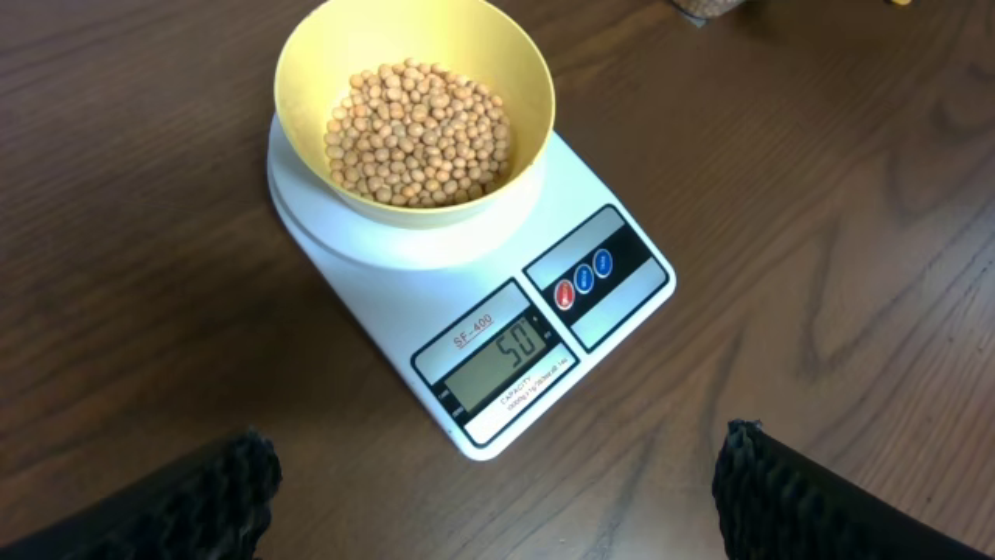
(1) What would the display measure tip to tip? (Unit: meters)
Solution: 0.052 metres
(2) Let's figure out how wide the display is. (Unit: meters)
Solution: 0.019 metres
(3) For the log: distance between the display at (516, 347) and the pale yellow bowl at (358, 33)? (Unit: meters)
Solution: 0.172 metres
